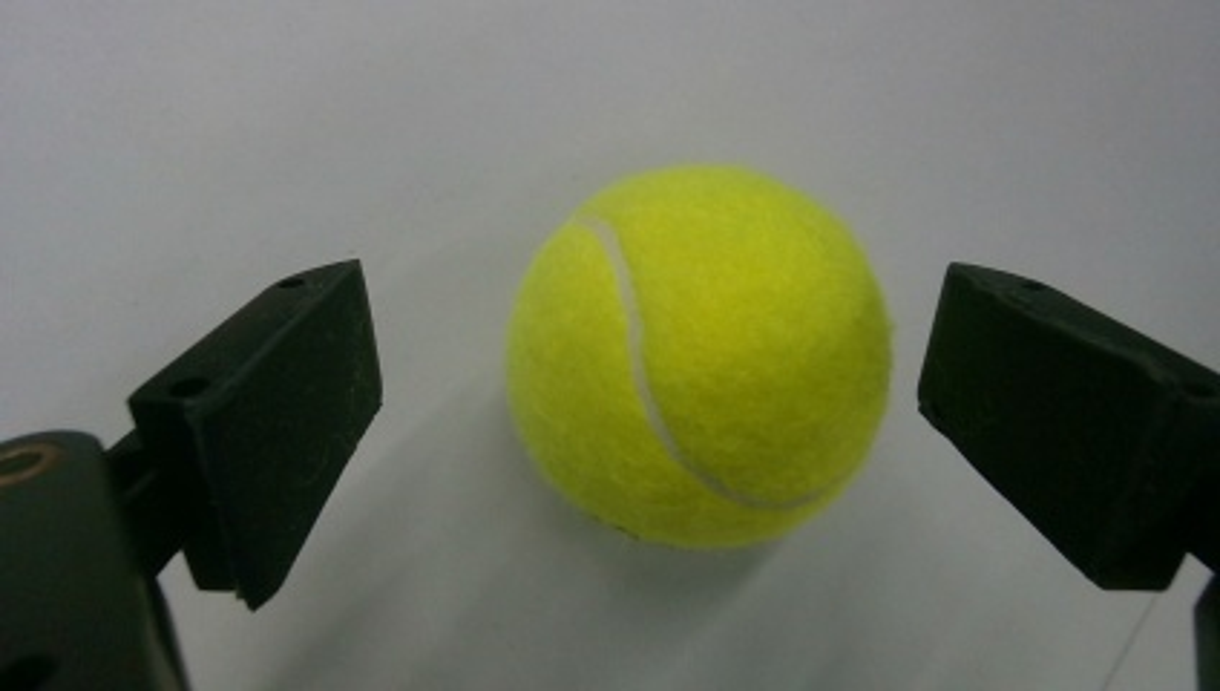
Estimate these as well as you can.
the tennis ball located at (700, 323) width (meters) = 0.058
depth reading for the tennis ball located at (700, 323) (meters) = 0.083
